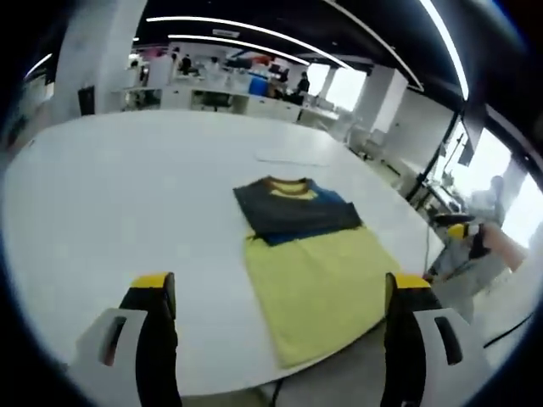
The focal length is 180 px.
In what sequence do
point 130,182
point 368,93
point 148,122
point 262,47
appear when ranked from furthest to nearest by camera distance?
point 262,47 > point 368,93 > point 148,122 > point 130,182

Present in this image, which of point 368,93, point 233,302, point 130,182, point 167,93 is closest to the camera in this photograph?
point 233,302

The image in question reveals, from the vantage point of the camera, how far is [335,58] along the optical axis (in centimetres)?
456.2

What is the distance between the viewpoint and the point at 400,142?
4.169 metres

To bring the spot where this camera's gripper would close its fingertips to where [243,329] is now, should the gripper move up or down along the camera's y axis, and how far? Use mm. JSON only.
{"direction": "down", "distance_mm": 130}

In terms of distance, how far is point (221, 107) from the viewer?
2.897 m

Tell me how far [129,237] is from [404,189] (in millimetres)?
2678

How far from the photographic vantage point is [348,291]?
0.966 ft

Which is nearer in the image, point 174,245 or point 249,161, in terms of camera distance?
point 174,245

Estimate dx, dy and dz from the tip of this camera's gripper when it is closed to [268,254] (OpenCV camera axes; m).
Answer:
(-0.016, 0.050, 0.191)

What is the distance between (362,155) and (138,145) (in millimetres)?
3931

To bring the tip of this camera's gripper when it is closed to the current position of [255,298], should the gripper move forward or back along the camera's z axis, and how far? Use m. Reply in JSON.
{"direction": "forward", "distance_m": 0.119}

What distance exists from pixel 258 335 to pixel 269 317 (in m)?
0.034

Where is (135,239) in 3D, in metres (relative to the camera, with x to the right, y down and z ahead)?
(-0.255, 0.071, 0.239)

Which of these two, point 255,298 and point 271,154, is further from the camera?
point 271,154

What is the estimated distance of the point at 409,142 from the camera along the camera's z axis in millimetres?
3920

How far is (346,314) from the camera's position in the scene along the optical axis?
25.5 cm

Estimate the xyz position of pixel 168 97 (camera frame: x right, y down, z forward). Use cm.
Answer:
(-136.5, -126.5, 165.1)

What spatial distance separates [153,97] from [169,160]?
13.375 ft

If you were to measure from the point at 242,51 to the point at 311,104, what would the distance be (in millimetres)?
5391

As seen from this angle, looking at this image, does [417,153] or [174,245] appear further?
[417,153]

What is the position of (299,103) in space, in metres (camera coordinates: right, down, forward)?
(0.320, -1.515, 2.564)

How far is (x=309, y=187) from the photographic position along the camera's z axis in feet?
1.759

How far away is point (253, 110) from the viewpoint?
2252 millimetres

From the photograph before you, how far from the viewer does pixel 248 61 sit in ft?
15.527

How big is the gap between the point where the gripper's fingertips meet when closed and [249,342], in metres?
0.161

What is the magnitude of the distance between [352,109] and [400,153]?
8.113 ft
